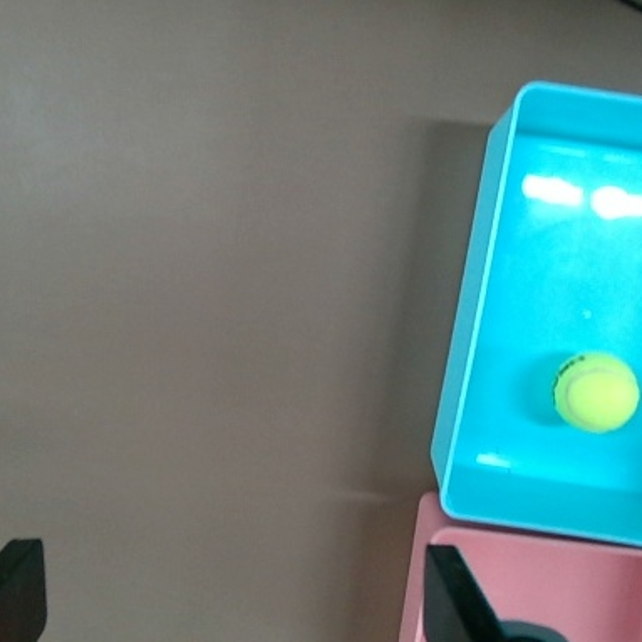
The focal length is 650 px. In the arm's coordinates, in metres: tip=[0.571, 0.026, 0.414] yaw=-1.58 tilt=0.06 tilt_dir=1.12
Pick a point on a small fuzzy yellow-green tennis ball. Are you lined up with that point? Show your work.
Small fuzzy yellow-green tennis ball: pixel (597, 388)
Where the gripper would land: (291, 348)
Offset right in the picture ≈ 0.242 m
Offset up in the picture ≈ -0.025 m
Picture right, in the arm's axes = (cos(yaw), sin(yaw)) = (cos(-1.58), sin(-1.58)) = (-0.009, -1.000)
Picture up, in the arm's axes = (-sin(yaw), cos(yaw)) = (1.000, -0.009)
Move = offset right × picture right + offset up × picture up = 0.242 × (-0.009, -1.000) + (-0.025) × (1.000, -0.009) = (-0.027, -0.242) m
Goal = tip + move = (0.571, 0.026) + (-0.027, -0.242) = (0.544, -0.216) m
Distance to move = √((-0.027)² + (-0.242)²) = 0.244 m
Lined up (within 0.02 m)? 0.244 ≥ 0.02, so no
